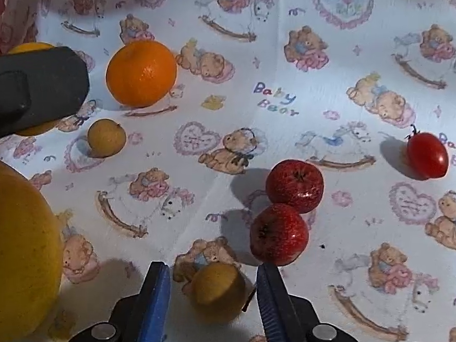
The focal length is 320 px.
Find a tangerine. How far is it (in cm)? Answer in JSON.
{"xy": [141, 72], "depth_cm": 19.5}
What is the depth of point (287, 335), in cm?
7.9
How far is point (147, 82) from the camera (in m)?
0.199
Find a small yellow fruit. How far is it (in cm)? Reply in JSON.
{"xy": [107, 136], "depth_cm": 18.5}
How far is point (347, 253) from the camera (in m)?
0.138
